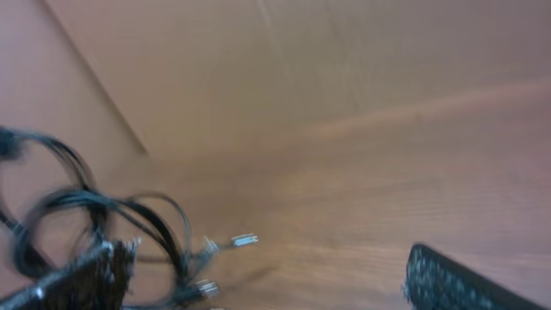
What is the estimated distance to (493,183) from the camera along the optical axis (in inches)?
13.28

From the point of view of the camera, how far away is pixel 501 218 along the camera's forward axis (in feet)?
0.98

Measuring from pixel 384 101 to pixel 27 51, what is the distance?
41.07 inches

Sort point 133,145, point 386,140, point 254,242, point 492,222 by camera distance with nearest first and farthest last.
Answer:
point 492,222 → point 254,242 → point 386,140 → point 133,145

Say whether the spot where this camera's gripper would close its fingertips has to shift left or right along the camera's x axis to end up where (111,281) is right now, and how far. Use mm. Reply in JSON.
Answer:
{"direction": "left", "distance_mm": 46}

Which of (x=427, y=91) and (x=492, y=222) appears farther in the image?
(x=427, y=91)

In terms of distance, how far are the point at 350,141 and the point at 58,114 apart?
924 mm

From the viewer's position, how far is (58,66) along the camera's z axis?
2.996 ft

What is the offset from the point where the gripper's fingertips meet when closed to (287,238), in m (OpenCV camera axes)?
(0.021, 0.087, 0.306)

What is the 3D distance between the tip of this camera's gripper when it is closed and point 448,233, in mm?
294

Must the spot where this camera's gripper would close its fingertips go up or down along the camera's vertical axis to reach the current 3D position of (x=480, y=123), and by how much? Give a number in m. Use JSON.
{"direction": "up", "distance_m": 0.083}

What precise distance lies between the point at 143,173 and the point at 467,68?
894 millimetres

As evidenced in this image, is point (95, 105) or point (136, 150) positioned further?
point (136, 150)

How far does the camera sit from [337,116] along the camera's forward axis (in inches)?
26.24

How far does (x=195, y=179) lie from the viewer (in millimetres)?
698

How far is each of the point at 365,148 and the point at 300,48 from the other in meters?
0.27

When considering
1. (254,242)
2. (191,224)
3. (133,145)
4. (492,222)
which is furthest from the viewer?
(133,145)

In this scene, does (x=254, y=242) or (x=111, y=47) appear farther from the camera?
(x=111, y=47)

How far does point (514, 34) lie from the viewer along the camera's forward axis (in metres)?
0.46

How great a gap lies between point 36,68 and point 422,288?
3.767 ft

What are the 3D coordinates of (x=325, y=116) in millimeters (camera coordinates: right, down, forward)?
(129, -91, 688)

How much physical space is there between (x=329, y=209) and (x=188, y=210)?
0.31 m

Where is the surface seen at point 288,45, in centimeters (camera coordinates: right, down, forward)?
(3.5, -24.2, 62.3)

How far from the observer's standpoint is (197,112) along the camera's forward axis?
846 millimetres

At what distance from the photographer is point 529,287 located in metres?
0.24

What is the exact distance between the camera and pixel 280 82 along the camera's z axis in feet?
2.24

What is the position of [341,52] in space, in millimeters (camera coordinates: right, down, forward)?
(143, -214, 588)
